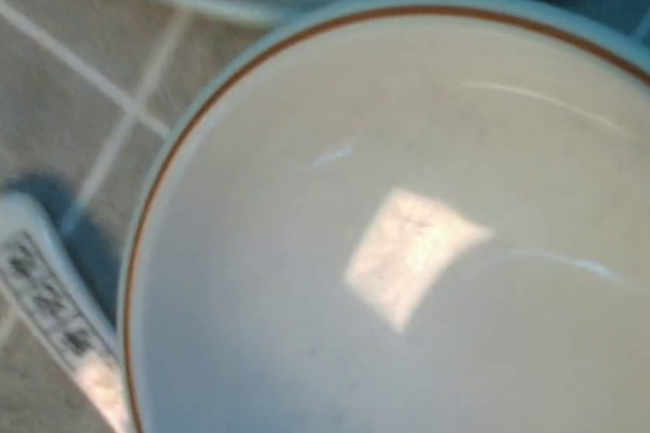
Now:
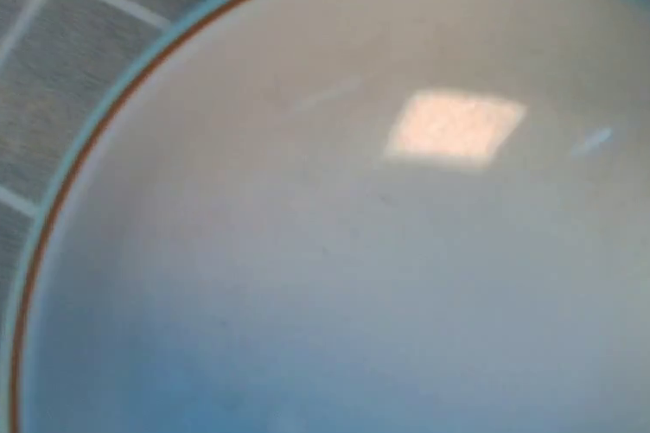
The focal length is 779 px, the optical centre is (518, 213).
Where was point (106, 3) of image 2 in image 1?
out of view
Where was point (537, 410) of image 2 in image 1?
out of view
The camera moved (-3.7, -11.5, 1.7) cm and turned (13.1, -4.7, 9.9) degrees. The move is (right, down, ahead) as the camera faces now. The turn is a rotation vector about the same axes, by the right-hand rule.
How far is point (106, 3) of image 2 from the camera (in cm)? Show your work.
In image 1: out of view, so can't triangulate
Depth ≈ 16.0 cm
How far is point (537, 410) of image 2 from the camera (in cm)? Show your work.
In image 1: out of view, so can't triangulate
Depth ≈ 14.4 cm
